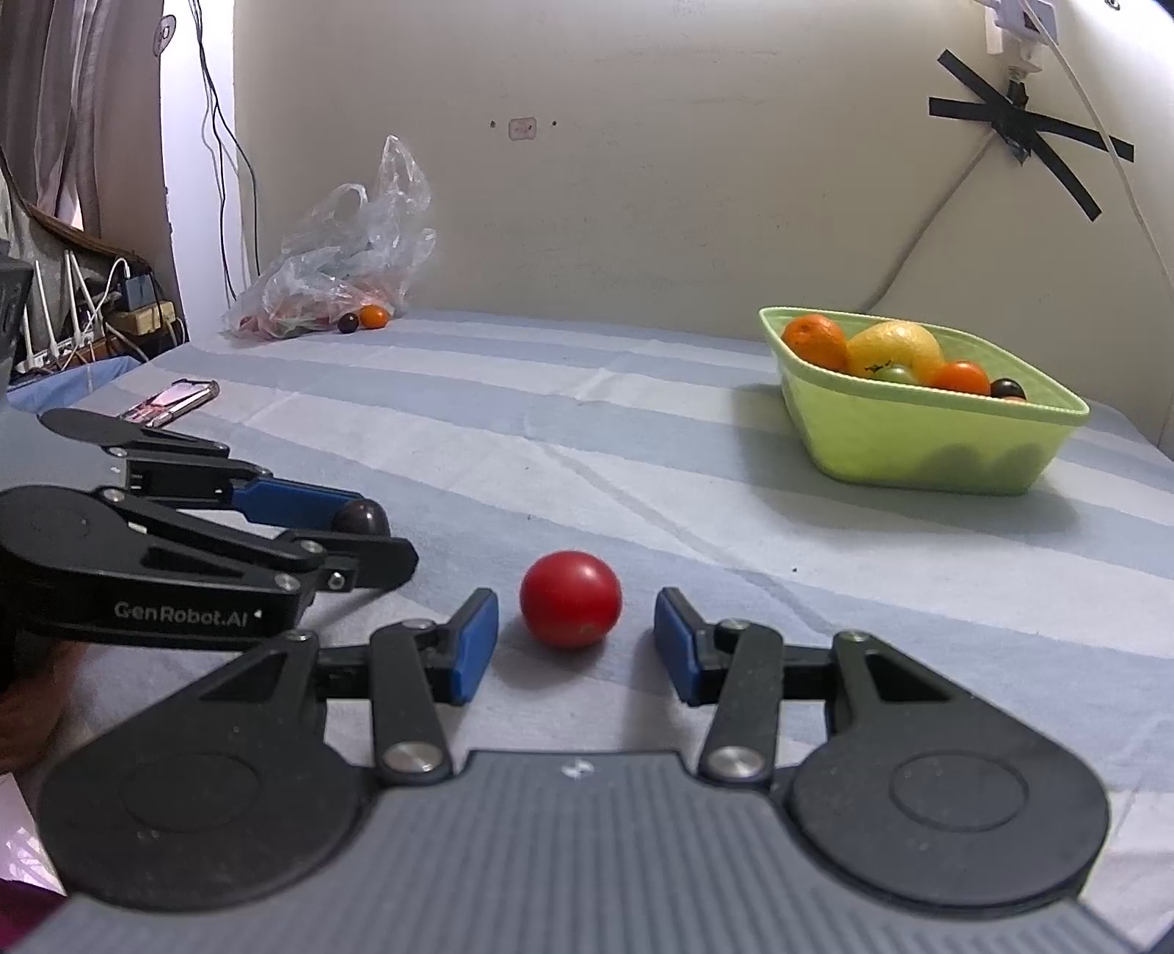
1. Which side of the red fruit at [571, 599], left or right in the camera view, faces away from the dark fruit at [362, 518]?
right
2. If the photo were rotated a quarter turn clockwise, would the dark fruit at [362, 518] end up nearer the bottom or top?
top
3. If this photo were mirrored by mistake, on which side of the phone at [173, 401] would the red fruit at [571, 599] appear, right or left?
left
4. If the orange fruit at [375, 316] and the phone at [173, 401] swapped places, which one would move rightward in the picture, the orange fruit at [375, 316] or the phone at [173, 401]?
the phone
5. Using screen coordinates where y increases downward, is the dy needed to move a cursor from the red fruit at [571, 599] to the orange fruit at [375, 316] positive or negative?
negative
